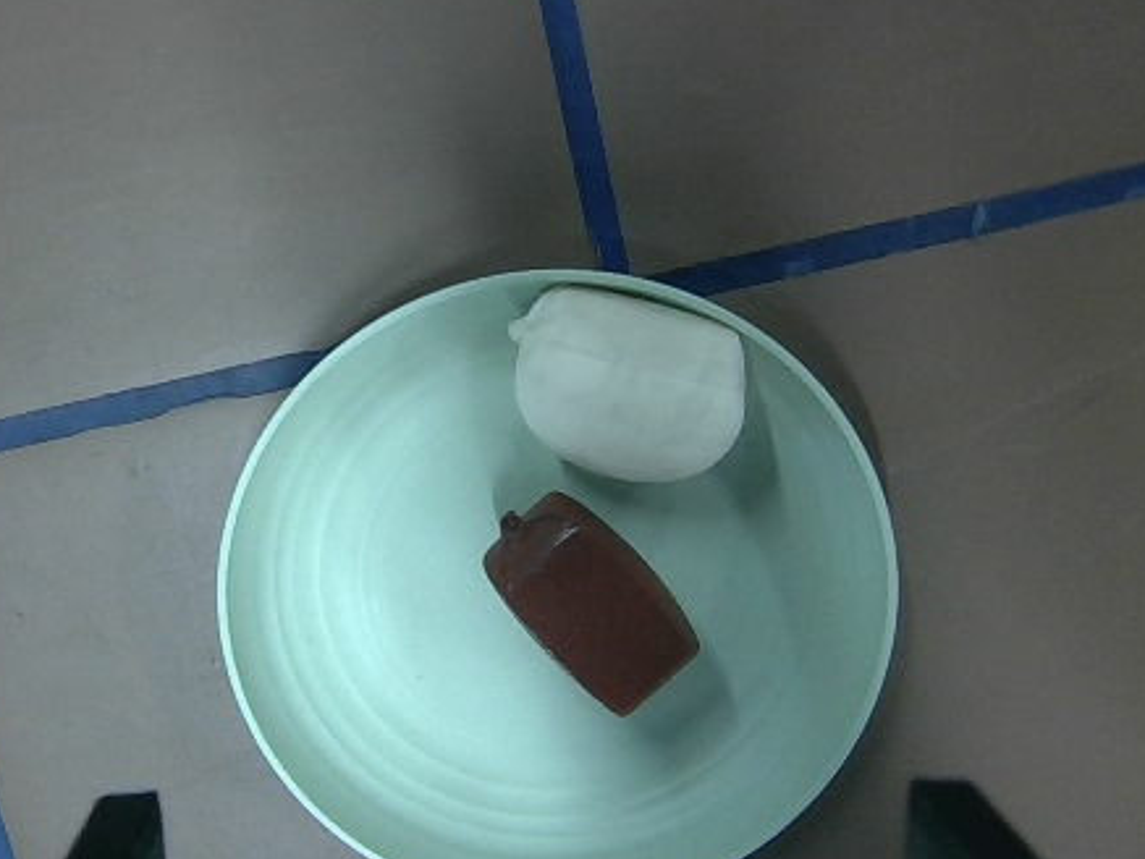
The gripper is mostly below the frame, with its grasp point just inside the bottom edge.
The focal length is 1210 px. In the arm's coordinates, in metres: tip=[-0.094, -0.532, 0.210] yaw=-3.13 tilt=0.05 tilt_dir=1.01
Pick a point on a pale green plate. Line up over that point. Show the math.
Pale green plate: pixel (438, 742)
Going straight down, the gripper lands at: (494, 467)
Offset right in the picture ≈ -0.019 m
Offset up in the picture ≈ -0.090 m
Picture right, in the arm's axes = (cos(yaw), sin(yaw)) = (cos(-3.13), sin(-3.13)) = (-1.000, -0.012)
Picture up, in the arm's axes = (-sin(yaw), cos(yaw)) = (0.012, -1.000)
Move = offset right × picture right + offset up × picture up = -0.019 × (-1.000, -0.012) + (-0.090) × (0.012, -1.000) = (0.018, 0.090) m
Target = tip + move = (-0.094, -0.532) + (0.018, 0.090) = (-0.076, -0.442) m
Distance to move = √(0.018² + 0.090²) = 0.092 m
Already lined up (within 0.02 m)? 0.092 ≥ 0.02, so no
